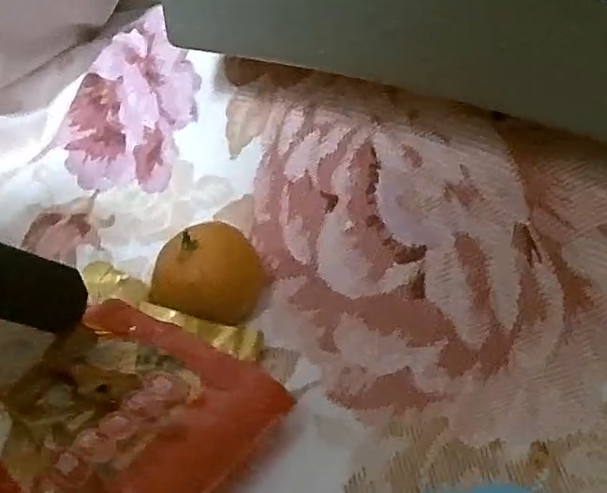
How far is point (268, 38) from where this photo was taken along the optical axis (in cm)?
21.3

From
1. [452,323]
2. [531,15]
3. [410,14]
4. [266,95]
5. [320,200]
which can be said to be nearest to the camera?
[531,15]

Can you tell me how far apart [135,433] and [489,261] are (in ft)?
0.357

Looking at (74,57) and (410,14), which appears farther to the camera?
(74,57)

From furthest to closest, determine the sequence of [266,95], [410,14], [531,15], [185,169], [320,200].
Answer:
[185,169] > [266,95] > [320,200] > [410,14] > [531,15]

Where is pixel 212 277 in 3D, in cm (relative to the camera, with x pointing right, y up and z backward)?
(-2.8, -0.9, -21.2)

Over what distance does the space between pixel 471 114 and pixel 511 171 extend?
22 mm

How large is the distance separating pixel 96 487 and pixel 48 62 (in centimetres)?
30.3

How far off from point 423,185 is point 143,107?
0.154 metres

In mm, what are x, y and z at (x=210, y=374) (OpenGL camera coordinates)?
(-26, -34, -188)

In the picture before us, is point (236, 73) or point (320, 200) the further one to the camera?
point (236, 73)

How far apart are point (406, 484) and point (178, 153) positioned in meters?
0.181

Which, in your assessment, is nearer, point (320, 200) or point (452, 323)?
point (452, 323)

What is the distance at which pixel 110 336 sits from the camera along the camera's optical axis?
20.0cm

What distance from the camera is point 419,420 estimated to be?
0.569 ft

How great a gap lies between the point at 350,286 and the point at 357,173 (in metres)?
0.038

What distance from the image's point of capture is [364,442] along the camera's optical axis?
17.2 cm

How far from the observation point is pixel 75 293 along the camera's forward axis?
18.3 centimetres

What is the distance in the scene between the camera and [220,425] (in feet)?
0.578

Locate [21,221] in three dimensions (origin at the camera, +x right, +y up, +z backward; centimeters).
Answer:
(-12.3, 1.5, -28.7)

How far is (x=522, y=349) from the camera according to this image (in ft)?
0.596

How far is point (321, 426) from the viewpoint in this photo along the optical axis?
0.589ft

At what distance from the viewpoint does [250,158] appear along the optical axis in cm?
26.1
